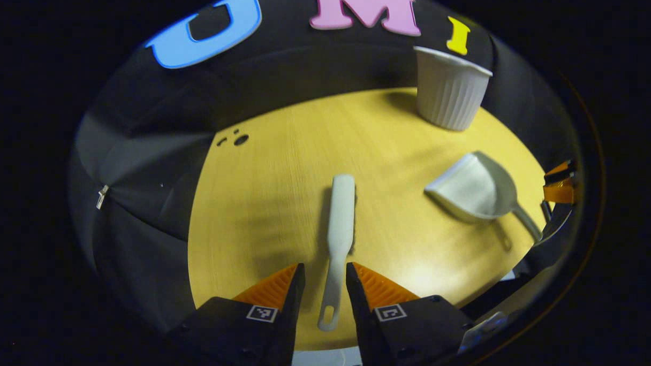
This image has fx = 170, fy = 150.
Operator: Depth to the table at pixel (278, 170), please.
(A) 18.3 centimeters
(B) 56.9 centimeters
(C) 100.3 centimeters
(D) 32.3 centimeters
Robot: (D) 32.3 centimeters
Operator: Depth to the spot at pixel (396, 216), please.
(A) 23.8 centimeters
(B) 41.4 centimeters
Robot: (A) 23.8 centimeters
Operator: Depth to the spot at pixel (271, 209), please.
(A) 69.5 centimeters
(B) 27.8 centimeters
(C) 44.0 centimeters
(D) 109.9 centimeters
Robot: (B) 27.8 centimeters
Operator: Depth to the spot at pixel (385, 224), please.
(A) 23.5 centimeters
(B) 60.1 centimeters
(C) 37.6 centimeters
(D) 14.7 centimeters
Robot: (A) 23.5 centimeters
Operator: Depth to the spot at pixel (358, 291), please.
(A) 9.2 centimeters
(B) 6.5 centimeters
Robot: (A) 9.2 centimeters
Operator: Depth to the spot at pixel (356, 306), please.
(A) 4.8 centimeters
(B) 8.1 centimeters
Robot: (B) 8.1 centimeters
